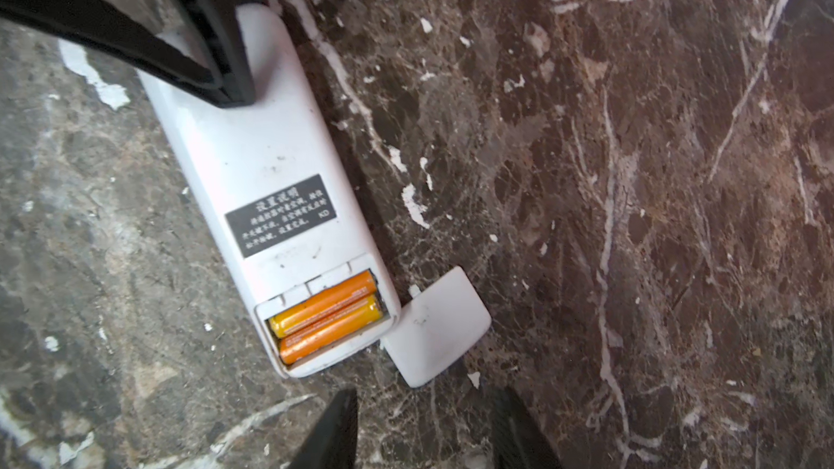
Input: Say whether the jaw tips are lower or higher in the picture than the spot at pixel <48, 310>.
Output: The jaw tips are lower in the picture.
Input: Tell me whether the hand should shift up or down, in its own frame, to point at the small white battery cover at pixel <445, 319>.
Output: In the gripper's frame, the vertical direction toward the small white battery cover at pixel <445, 319> is down.
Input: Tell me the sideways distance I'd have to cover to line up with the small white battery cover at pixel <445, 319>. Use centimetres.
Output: The TCP must translate sideways to align with the small white battery cover at pixel <445, 319>, by 1.3cm right.
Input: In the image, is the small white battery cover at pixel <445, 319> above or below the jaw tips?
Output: The small white battery cover at pixel <445, 319> appears above the jaw tips in the image.
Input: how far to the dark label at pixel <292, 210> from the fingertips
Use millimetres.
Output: The gap between the jaw tips and the dark label at pixel <292, 210> is about 82mm.
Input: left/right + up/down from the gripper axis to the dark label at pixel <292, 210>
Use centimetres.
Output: To center the dark label at pixel <292, 210> on the tool axis, the gripper moves 4.8cm left and 2.3cm up.
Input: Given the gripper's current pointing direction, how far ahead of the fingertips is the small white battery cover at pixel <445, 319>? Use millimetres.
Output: To be level with the small white battery cover at pixel <445, 319>, the gripper must still advance 67mm.
